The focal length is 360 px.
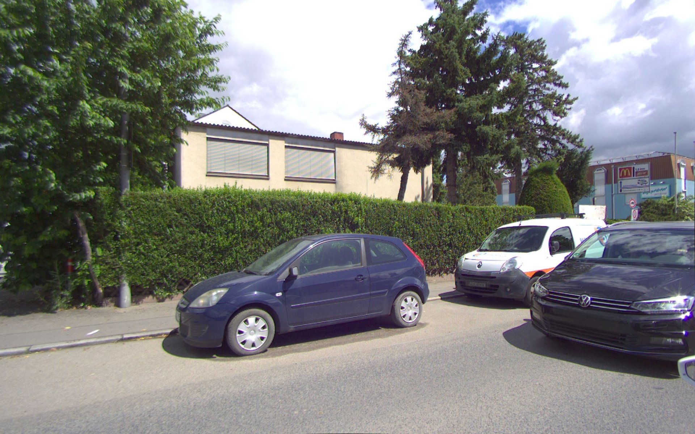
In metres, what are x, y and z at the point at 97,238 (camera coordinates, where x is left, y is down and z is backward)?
(4.62, 0.32, -6.53)

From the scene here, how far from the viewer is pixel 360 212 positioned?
30.4ft

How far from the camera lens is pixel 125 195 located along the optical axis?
6665 mm

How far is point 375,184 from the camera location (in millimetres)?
21112

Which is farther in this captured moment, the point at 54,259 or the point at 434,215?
the point at 434,215

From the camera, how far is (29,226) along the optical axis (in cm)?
696

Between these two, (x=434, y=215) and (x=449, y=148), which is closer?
(x=434, y=215)

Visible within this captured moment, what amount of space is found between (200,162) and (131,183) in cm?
844

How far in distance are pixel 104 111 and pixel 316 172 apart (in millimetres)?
13166

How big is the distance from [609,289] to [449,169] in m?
11.5

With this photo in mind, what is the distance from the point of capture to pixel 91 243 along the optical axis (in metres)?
6.50

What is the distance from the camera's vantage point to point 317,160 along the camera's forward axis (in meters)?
19.3

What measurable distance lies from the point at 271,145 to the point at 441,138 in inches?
371

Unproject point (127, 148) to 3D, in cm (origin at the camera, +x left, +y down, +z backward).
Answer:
(419, -130, -670)

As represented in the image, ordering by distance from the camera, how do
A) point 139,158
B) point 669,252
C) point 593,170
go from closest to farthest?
point 669,252 < point 139,158 < point 593,170

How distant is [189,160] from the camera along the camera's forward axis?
1597 cm

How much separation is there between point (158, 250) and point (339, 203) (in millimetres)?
4117

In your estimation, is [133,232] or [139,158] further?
[139,158]

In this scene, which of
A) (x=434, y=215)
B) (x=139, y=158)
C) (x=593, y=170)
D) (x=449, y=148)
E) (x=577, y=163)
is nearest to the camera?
(x=139, y=158)

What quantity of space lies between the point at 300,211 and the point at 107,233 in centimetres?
382

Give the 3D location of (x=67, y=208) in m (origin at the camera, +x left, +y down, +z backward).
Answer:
(5.06, -0.19, -6.38)

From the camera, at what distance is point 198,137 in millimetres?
16173

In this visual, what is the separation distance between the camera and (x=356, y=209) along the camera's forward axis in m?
9.22
